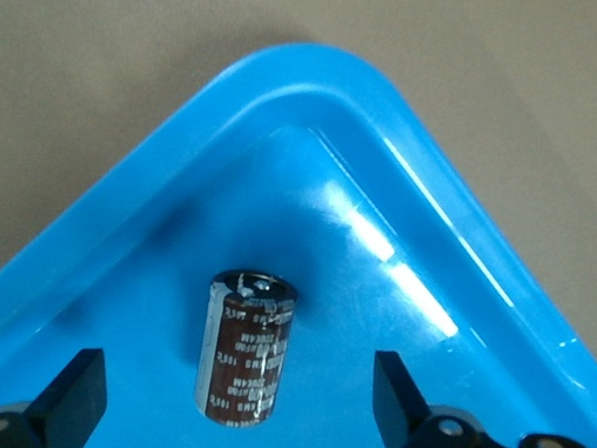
<question>the brown capacitor how wide</question>
<answer>28 mm</answer>
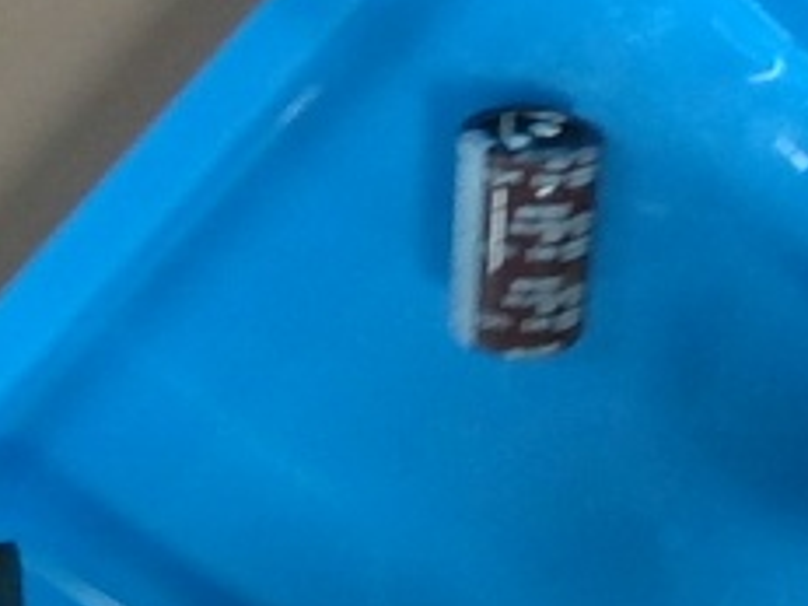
<question>the capacitor how wide</question>
<answer>29 mm</answer>
